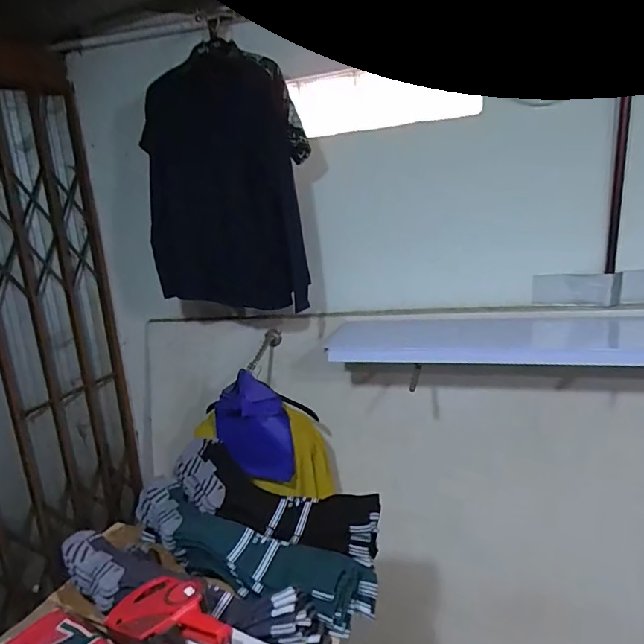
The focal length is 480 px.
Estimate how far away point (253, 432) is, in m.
1.438
